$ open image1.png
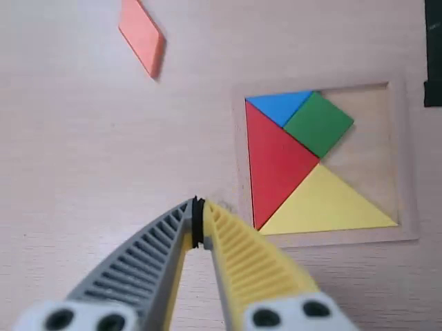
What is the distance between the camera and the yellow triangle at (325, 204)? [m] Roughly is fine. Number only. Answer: 0.23
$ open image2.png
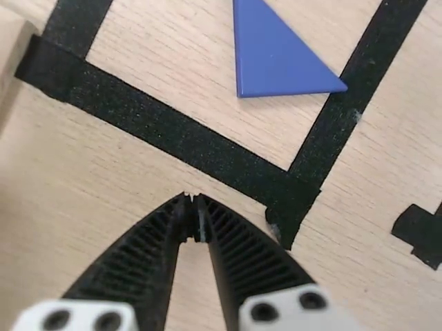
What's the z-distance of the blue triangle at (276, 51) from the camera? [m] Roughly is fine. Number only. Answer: 0.13
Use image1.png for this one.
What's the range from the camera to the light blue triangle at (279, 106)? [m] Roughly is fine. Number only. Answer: 0.23
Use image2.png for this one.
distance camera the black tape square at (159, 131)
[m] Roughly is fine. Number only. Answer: 0.14
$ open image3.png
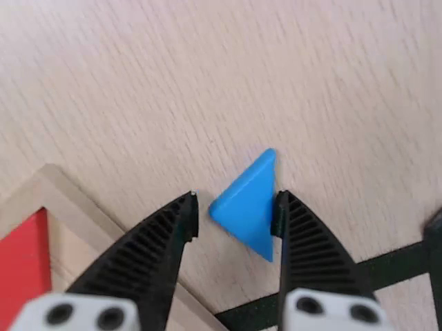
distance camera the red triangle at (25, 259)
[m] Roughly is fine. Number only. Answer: 0.12
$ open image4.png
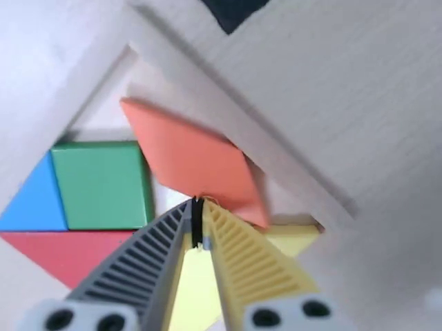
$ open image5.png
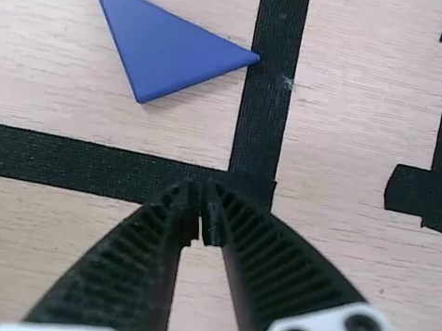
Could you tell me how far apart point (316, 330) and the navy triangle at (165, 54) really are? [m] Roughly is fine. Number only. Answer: 0.11
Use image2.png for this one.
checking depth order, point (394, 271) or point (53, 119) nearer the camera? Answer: point (53, 119)
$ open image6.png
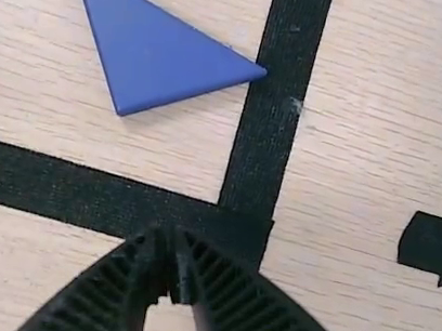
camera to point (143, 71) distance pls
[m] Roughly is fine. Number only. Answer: 0.15
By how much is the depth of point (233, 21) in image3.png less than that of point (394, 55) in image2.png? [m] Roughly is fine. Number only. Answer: 0.03
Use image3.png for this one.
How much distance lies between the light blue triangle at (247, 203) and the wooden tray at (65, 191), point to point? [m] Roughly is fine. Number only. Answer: 0.07
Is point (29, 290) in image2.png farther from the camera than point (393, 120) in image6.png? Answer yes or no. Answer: no
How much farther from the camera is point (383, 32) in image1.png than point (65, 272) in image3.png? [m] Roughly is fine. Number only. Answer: 0.09
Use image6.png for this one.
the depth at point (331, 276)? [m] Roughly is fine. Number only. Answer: 0.16
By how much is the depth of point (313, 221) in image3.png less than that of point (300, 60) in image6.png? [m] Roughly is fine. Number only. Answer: 0.05
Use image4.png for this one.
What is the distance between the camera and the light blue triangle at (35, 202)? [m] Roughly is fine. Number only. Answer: 0.13
